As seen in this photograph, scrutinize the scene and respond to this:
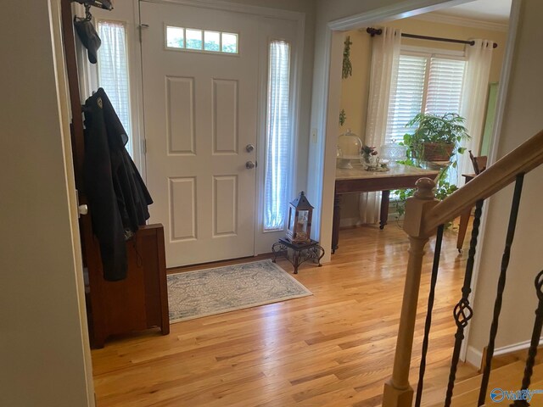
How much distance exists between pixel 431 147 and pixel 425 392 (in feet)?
11.0

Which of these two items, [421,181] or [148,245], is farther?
[148,245]

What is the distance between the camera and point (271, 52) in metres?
3.52

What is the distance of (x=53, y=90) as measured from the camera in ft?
3.76

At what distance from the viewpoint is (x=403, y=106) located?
16.6 feet

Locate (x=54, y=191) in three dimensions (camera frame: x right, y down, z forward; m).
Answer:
(-0.63, -0.04, 1.20)

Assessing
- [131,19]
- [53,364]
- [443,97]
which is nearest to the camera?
[53,364]

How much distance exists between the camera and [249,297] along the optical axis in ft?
10.2

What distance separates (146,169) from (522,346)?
2785 millimetres

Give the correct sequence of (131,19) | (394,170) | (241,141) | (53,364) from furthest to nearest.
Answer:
(394,170) → (241,141) → (131,19) → (53,364)

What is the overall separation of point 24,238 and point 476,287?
7.00 ft

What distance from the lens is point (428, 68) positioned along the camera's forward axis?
5.07 metres

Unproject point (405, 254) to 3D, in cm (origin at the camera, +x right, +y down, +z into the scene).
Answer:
(136, 52, 414)

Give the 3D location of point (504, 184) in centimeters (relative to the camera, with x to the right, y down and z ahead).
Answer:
(64, -5, 113)

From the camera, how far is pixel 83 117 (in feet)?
7.56

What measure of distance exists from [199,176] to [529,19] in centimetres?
248

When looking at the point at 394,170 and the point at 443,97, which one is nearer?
the point at 394,170

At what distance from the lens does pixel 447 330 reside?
272 centimetres

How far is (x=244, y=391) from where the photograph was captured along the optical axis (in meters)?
2.08

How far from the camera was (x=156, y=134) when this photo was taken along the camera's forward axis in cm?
327

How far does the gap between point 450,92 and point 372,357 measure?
13.5 feet

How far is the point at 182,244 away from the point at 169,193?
468 millimetres

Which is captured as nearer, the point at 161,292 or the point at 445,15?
the point at 161,292
